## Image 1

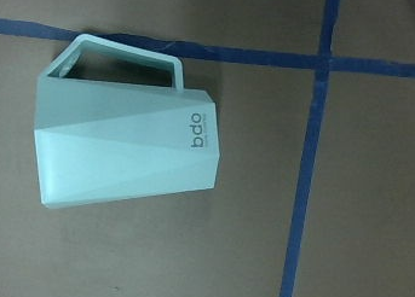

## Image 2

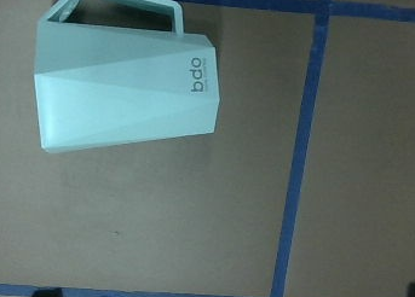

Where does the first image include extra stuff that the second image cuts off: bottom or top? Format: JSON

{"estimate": "top"}

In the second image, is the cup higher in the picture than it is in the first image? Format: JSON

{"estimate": "yes"}

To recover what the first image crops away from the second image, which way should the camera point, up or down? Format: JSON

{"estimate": "down"}

